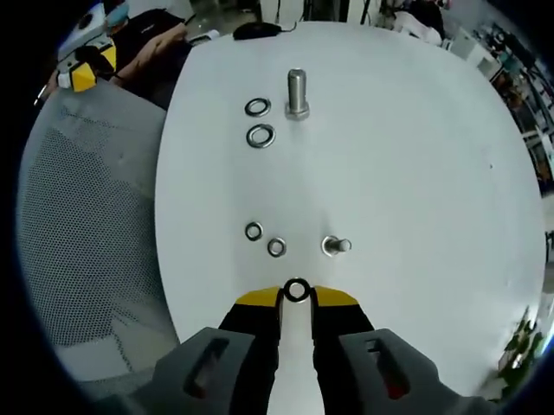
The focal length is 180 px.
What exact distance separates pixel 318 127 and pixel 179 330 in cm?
32.3

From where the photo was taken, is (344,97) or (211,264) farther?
(344,97)

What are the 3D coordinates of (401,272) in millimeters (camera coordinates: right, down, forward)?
(129, 76, 173)

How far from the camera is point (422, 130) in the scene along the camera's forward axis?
0.210 m

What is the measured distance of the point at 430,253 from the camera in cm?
17.4

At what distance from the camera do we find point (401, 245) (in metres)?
0.179

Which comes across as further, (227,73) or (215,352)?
(227,73)

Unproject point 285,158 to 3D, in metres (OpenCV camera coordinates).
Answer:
(-0.005, -0.056, 0.206)

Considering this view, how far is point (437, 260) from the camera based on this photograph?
171 millimetres

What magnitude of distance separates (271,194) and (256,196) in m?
0.017

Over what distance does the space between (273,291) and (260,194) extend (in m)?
0.121

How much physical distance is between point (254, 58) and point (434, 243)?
1.390 feet

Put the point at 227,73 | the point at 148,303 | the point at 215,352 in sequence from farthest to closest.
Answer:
1. the point at 227,73
2. the point at 148,303
3. the point at 215,352

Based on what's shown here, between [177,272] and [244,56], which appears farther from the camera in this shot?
[244,56]

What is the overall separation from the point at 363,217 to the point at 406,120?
17.4 cm

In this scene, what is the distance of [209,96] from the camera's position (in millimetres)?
239

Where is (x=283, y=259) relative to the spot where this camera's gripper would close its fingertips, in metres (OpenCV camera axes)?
(-0.017, -0.001, 0.056)

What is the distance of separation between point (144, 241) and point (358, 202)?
290 millimetres

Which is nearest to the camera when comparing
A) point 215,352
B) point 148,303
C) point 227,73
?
point 215,352

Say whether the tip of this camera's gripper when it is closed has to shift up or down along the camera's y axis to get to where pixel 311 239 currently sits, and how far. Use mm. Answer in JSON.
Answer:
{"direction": "up", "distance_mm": 21}

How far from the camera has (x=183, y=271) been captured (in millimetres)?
184

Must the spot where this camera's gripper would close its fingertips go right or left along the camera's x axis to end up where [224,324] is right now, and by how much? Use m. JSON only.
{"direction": "left", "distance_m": 0.040}

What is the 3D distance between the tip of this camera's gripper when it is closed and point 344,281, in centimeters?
7.0

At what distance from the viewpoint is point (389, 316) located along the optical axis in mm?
163

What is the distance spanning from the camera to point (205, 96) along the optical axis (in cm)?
24.0

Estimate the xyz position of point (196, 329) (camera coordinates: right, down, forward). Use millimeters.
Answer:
(-115, 153, 167)

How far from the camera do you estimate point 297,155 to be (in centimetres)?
20.6
